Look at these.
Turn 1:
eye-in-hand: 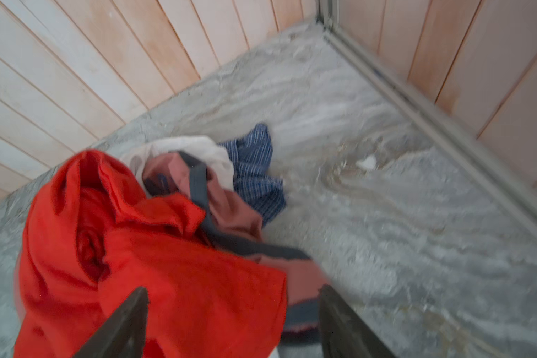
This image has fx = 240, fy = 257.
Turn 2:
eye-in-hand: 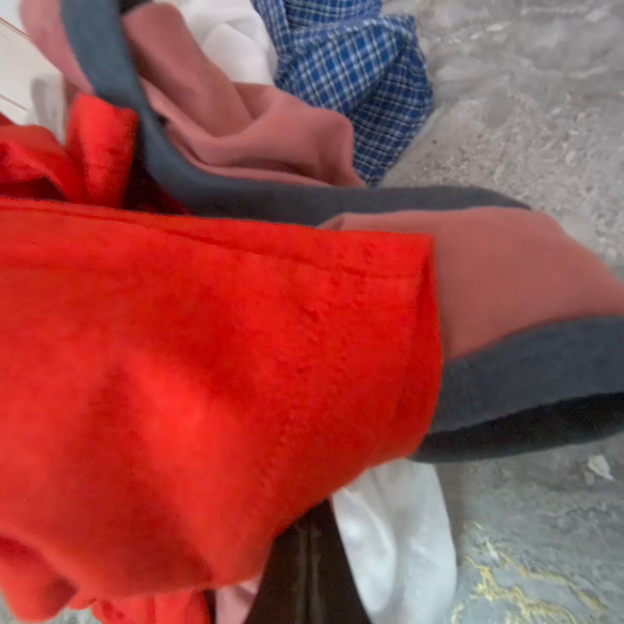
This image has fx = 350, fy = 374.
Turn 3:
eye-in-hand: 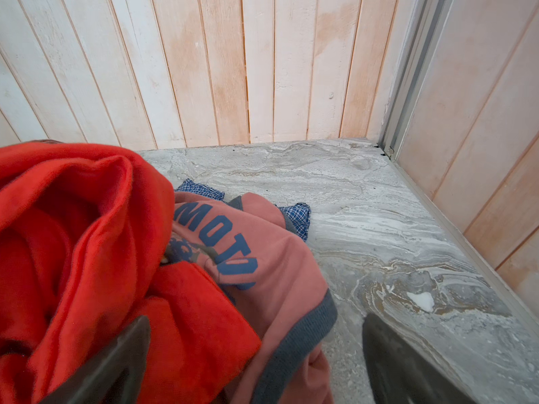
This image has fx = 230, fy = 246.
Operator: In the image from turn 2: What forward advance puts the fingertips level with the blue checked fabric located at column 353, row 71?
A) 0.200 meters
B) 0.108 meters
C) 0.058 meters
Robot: B) 0.108 meters
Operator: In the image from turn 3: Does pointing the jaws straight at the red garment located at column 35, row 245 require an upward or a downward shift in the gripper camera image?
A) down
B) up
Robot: B) up
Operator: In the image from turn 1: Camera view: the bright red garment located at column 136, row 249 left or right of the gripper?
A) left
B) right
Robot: A) left
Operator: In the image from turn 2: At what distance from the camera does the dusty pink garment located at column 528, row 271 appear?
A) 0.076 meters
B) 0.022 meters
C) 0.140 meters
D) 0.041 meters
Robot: A) 0.076 meters
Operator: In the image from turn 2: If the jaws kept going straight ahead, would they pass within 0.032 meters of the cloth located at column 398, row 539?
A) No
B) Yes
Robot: A) No
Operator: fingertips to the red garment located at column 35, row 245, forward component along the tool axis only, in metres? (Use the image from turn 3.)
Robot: 0.010 meters.
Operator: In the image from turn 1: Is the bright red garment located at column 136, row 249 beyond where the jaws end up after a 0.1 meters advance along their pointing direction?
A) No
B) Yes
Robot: A) No
